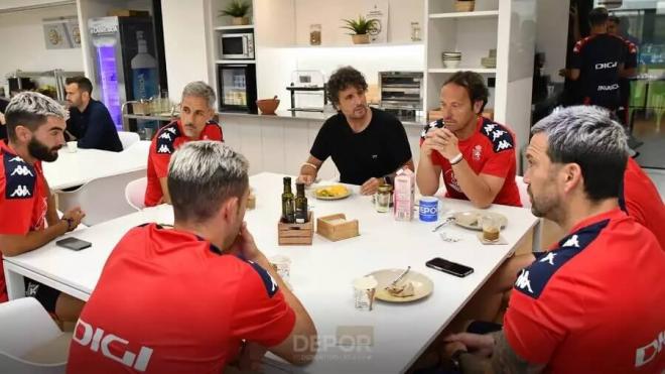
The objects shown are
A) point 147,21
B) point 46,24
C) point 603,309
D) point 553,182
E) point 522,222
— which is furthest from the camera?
point 46,24

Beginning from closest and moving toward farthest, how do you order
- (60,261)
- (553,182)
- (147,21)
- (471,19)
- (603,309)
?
(603,309) → (553,182) → (60,261) → (471,19) → (147,21)

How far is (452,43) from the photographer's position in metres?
4.70

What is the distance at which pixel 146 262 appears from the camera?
127 centimetres

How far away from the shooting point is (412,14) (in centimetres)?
491

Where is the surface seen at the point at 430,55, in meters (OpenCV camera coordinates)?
(0.78, -1.04, 4.41)

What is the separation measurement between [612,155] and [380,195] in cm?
125

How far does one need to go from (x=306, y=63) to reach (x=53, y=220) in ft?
11.6

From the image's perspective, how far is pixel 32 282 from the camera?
2.15m

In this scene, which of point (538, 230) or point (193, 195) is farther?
point (538, 230)

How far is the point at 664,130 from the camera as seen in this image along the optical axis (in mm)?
5949

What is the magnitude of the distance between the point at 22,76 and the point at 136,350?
8.09 meters

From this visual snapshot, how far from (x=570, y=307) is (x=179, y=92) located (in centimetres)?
521

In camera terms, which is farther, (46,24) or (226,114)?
(46,24)

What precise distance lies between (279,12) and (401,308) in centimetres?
436

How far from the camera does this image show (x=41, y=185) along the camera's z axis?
221 centimetres

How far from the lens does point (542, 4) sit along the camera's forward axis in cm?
523

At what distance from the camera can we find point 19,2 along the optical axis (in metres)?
7.11

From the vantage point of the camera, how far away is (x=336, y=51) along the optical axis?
5375 millimetres

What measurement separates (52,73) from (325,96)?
457cm

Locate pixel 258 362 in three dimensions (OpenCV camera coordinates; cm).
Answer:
(-19, 44, 140)

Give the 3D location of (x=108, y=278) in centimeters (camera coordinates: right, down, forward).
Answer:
(-53, 22, 130)

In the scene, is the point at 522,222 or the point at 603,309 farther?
the point at 522,222
